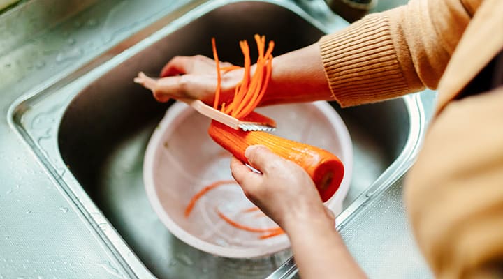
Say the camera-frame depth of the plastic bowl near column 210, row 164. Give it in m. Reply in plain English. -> In this image, the depth of the plastic bowl near column 210, row 164 is roughly 0.819 m.
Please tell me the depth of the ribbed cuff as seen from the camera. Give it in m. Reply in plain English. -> The depth of the ribbed cuff is 0.603 m.
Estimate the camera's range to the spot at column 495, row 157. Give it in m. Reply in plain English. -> In this image, the depth of the spot at column 495, row 157 is roughly 0.380 m.
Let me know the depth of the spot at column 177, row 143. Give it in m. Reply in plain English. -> The depth at the spot at column 177, row 143 is 0.786 m.
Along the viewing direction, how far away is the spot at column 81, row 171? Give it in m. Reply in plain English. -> The distance from the camera to the spot at column 81, row 171 is 0.753 m.
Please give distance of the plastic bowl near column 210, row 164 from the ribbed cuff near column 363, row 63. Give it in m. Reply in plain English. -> The distance of the plastic bowl near column 210, row 164 from the ribbed cuff near column 363, row 63 is about 0.293 m.
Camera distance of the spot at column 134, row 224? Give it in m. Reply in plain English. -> The camera is separated from the spot at column 134, row 224 by 0.766 m.
